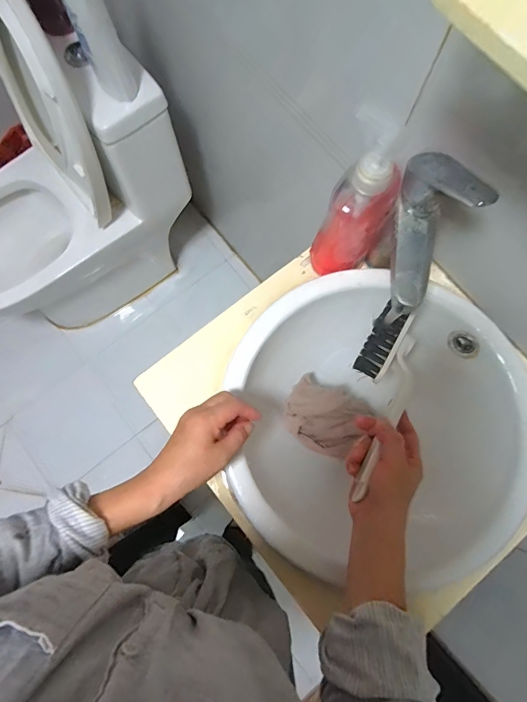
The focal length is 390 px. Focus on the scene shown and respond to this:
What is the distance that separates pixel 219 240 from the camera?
4.693ft

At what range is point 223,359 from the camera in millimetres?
534

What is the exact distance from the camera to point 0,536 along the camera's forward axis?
0.316 metres

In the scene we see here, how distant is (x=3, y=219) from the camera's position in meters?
1.107

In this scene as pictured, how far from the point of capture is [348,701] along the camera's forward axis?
1.031ft

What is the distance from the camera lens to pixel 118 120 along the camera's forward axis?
0.750 m

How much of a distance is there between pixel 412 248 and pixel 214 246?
110.6 cm

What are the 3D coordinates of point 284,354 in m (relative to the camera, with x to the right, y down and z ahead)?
(0.029, 0.006, 0.545)

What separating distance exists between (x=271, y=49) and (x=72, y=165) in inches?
26.08

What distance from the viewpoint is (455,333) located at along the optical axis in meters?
0.522

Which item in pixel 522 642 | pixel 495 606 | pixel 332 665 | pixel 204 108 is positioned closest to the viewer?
pixel 332 665

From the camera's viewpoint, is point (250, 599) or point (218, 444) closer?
point (218, 444)

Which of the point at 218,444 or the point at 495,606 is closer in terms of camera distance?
the point at 218,444

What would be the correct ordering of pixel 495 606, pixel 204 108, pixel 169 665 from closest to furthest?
pixel 169 665 < pixel 495 606 < pixel 204 108

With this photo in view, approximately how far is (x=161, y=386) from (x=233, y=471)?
0.499ft

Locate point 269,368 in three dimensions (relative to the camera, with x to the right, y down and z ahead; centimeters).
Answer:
(0.9, 2.4, 54.9)

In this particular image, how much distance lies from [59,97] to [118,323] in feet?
2.725

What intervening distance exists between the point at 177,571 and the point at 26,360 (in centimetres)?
125.7

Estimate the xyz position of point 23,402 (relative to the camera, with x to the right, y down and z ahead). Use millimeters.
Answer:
(-850, 185, 1393)

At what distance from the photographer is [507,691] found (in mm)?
861

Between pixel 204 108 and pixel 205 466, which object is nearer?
pixel 205 466

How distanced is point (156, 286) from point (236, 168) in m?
0.491

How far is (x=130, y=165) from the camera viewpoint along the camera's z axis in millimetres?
889
